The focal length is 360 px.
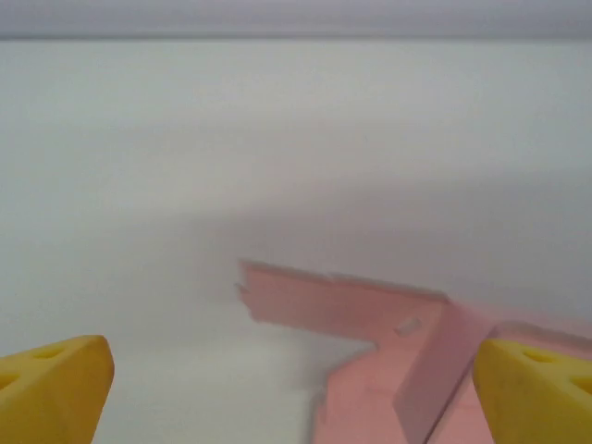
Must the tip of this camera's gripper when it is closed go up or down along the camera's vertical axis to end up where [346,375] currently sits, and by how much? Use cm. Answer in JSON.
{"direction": "down", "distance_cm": 7.5}

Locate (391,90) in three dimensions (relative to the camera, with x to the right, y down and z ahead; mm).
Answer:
(114, -152, 418)

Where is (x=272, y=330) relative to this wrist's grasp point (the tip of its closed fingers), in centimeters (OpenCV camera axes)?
(-1.7, 4.7, 17.8)

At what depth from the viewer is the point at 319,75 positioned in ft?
1.375

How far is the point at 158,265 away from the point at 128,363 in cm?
7.5

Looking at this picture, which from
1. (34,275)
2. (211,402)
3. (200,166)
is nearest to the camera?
(211,402)

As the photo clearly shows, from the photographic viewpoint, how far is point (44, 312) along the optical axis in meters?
0.263

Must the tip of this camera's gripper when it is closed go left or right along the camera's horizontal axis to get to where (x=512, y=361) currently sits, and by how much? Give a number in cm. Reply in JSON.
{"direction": "right", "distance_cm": 4.6}

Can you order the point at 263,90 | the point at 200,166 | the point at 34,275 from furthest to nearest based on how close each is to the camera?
the point at 263,90 → the point at 200,166 → the point at 34,275

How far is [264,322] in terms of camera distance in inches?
10.79

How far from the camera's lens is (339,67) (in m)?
0.429

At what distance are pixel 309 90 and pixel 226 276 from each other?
23.4 centimetres

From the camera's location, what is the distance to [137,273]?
0.931 ft

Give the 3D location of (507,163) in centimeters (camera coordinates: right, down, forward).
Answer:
(22.5, -6.2, 37.7)

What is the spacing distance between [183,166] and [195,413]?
0.684ft

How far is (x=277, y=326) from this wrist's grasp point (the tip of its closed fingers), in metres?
0.186

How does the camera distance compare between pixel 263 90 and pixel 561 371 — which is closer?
pixel 561 371

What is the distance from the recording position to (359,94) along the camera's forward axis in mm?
409

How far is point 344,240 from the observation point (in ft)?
1.032

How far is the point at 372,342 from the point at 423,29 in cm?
42.8

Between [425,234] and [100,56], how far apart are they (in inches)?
15.50

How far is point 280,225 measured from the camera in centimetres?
31.7

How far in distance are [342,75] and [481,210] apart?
216 millimetres

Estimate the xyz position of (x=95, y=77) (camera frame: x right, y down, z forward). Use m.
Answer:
(-0.211, -0.155, 0.385)

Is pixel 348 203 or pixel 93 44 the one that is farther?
pixel 93 44

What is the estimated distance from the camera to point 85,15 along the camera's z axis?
434 millimetres

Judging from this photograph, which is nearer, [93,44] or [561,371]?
[561,371]
